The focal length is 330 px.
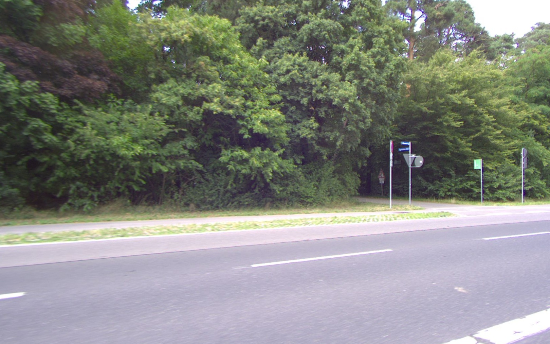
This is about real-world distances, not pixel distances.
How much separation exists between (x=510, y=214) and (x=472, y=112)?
14.8 meters

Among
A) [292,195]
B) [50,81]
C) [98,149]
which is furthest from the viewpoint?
[292,195]

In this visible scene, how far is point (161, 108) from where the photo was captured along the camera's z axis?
43.8 feet

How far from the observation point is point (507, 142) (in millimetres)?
23476

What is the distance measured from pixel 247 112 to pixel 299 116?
11.5 feet

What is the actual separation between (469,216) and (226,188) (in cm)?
963

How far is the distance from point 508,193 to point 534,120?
7.84 metres

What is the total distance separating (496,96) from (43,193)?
30216mm

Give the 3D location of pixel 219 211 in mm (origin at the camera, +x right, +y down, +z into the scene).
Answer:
(-2184, 1484, 13168)

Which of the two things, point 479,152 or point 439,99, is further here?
point 479,152

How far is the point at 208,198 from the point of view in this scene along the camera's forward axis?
14.3 m

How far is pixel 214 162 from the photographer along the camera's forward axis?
14.7 m

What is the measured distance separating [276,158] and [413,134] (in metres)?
15.0

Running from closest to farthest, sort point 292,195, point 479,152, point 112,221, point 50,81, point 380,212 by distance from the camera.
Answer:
point 112,221
point 50,81
point 380,212
point 292,195
point 479,152

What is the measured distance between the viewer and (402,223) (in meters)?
9.83

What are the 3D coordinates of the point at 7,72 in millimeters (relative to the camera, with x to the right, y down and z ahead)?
(-7660, -2742, 9566)

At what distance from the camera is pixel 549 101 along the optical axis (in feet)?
96.9

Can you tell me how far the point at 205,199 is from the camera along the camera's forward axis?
14.0 metres

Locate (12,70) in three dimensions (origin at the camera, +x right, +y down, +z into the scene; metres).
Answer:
(-7.57, -2.81, 9.59)

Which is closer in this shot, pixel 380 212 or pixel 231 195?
pixel 380 212

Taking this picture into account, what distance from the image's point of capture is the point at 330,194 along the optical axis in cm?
1790

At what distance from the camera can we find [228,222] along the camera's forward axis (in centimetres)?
959

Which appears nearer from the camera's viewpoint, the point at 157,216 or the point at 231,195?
the point at 157,216
